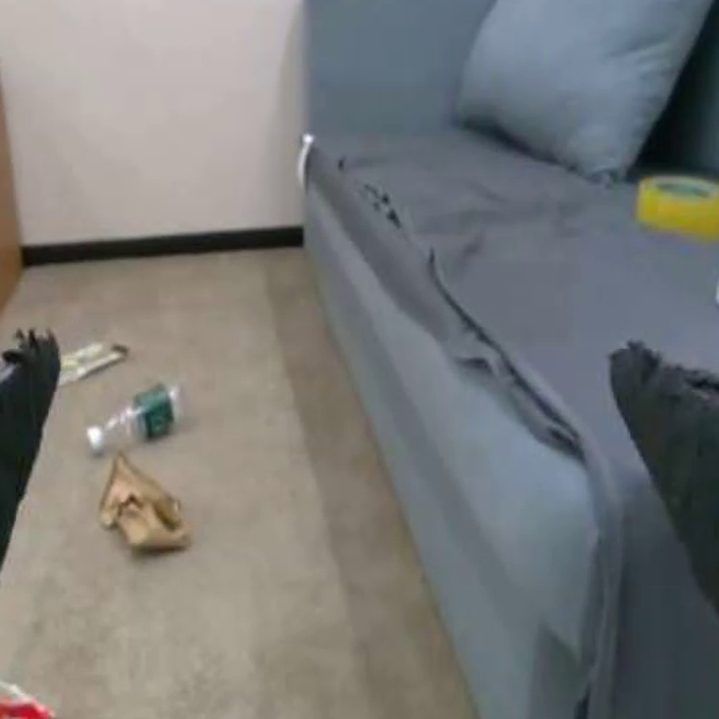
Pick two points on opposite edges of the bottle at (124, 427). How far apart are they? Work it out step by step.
True size ~ 16.8 cm
Opposite edges: (90, 445), (181, 400)
Apparent size = sqrt((181 - 90)**2 + (445 - 400)**2) = 102 px
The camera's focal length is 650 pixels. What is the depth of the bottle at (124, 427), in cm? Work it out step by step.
Depth = focal length * true size / apparent size = 650 * 16.8 / 102 = 107.1 cm
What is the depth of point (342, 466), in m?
1.100
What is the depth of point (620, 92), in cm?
112.9
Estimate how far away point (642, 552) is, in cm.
47.2
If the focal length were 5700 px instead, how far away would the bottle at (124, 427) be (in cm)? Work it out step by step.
Depth = focal length * true size / apparent size = 5700 * 16.8 / 102 = 938.8 cm
